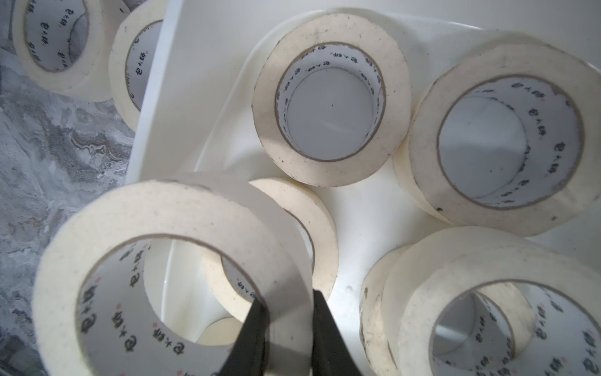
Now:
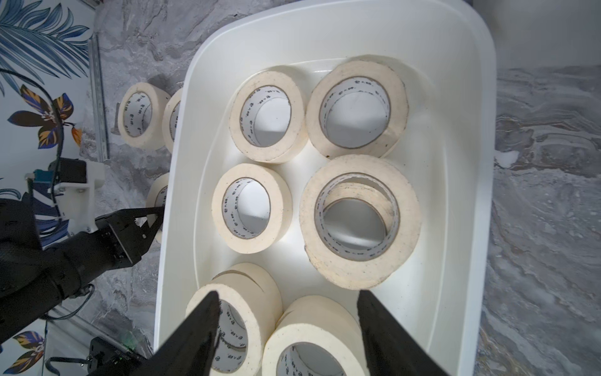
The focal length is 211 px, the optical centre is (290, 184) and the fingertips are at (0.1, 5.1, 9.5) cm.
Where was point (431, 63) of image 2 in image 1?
out of view
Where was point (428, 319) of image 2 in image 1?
out of view
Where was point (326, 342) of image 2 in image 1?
out of view
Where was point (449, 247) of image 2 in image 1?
out of view
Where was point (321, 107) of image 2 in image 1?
[444, 117]
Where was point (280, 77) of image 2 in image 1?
[375, 34]
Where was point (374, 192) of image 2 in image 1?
[513, 290]
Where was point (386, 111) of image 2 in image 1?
[544, 150]
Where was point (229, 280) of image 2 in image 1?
out of view
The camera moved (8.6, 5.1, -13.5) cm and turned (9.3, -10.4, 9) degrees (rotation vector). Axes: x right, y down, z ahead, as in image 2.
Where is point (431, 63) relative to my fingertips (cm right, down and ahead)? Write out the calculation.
Same point in image 1: out of view, so can't triangulate
Depth by eye ≈ 22.6 cm
Right of the camera ≈ 15.1 cm
Down from the camera ≈ -12.0 cm
Offset = (right, down, depth) - fingertips = (15.1, -12.0, 22.6) - (0.1, 5.1, 9.5) = (15.0, -17.1, 13.1) cm
Would the fingertips close on that exact spot? no
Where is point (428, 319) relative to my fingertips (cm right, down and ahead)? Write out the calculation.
Same point in image 1: out of view, so can't triangulate
Depth by eye ≈ 22.2 cm
Right of the camera ≈ 14.6 cm
Down from the camera ≈ 13.4 cm
Offset = (right, down, depth) - fingertips = (14.6, 13.4, 22.2) - (0.1, 5.1, 9.5) = (14.5, 8.3, 12.7) cm
Would the fingertips close on that exact spot? no
